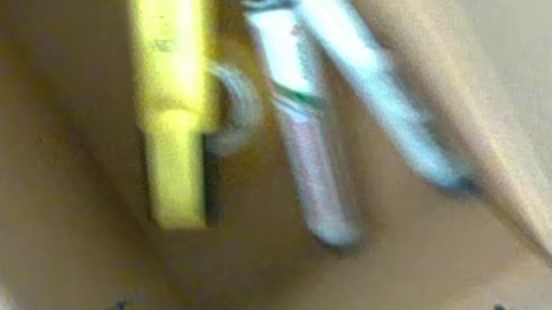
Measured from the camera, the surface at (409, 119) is 26.9 cm away.
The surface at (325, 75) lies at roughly 26.7 cm from the camera.
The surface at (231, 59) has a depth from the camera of 25.6 cm.
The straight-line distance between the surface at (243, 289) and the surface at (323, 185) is 6.0 cm.
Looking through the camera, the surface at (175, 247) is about 28.5 cm away.
